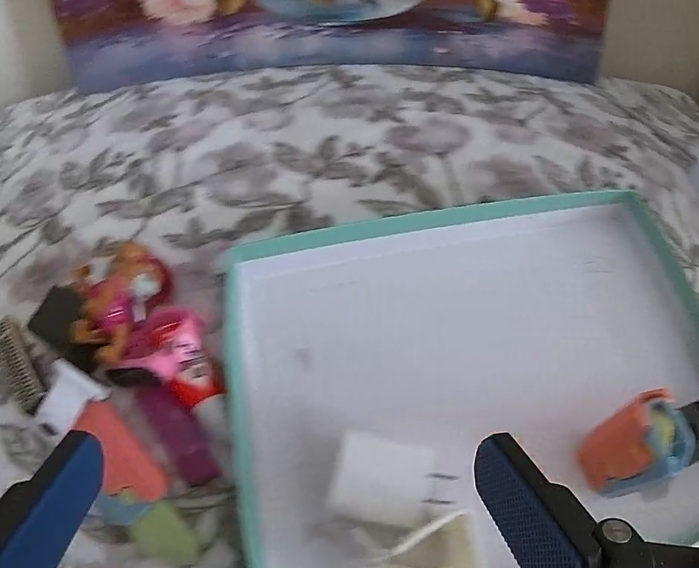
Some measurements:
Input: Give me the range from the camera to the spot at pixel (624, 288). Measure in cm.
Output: It's about 27.4 centimetres away.
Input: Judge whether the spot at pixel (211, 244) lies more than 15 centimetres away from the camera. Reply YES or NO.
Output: YES
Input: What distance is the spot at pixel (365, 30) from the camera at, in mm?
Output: 400 millimetres or so.
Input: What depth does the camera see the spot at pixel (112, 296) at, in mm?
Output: Approximately 225 millimetres.
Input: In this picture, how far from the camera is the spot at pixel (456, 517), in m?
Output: Close to 0.159 metres.
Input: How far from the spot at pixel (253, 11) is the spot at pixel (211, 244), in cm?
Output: Approximately 26.1 centimetres.
